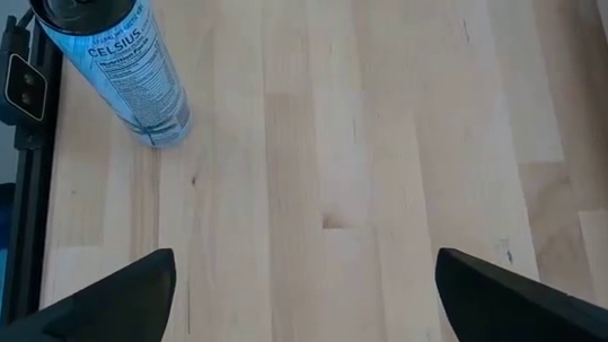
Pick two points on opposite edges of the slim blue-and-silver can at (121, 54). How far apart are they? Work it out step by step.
True size ≈ 5.1 cm
Endpoints: (90, 83), (156, 24)
Size in pixels = √((156 − 90)² + (83 − 24)²) = 89 px
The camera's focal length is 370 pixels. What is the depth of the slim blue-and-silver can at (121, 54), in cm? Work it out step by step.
Distance = focal length × true size / size in pixels = 370 × 5.1 / 89 = 21.2 cm
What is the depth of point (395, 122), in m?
0.341
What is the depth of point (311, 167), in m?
0.328
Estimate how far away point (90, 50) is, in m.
0.182
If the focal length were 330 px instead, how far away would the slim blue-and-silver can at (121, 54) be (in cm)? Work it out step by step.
Distance = focal length × true size / size in pixels = 330 × 5.1 / 89 = 18.9 cm
